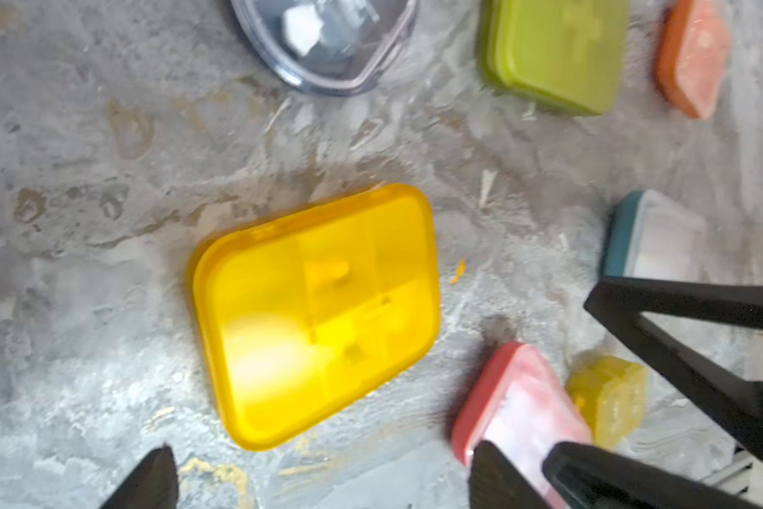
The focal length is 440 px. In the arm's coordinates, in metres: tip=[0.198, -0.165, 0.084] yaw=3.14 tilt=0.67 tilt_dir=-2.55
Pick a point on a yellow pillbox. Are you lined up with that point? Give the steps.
Yellow pillbox: pixel (317, 313)
Where the gripper would land if it went straight down: (233, 371)
Gap right in the image ~ 0.030 m
Gap up in the image ~ 0.012 m
Image right, in the arm's axes = (cos(yaw), sin(yaw)) = (cos(3.14), sin(3.14)) = (-1.000, 0.002)
Image up, in the arm's axes = (-sin(yaw), cos(yaw)) = (-0.002, -1.000)
Move = gap right * image right + gap up * image up = 0.030 * (-1.000, 0.002) + 0.012 * (-0.002, -1.000) = (-0.030, -0.012) m
Goal = tip + move = (0.198, -0.165) + (-0.030, -0.012) = (0.168, -0.177) m
Distance to move = sqrt((-0.030)**2 + (-0.012)**2) = 0.032 m
Lined up (within 0.02 m)? 0.032 >= 0.02, so no
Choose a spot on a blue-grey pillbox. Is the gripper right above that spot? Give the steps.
Blue-grey pillbox: pixel (654, 234)
Where the gripper would land if it went straight down: (233, 371)
Gap right in the image ~ 0.286 m
Gap up in the image ~ 0.013 m
Image right, in the arm's axes = (cos(yaw), sin(yaw)) = (cos(3.14), sin(3.14)) = (-1.000, 0.002)
Image up, in the arm's axes = (-sin(yaw), cos(yaw)) = (-0.002, -1.000)
Move = gap right * image right + gap up * image up = 0.286 * (-1.000, 0.002) + 0.013 * (-0.002, -1.000) = (-0.286, -0.012) m
Goal = tip + move = (0.198, -0.165) + (-0.286, -0.012) = (-0.088, -0.177) m
Distance to move = sqrt((-0.286)**2 + (-0.012)**2) = 0.286 m
Lined up (within 0.02 m)? 0.286 >= 0.02, so no
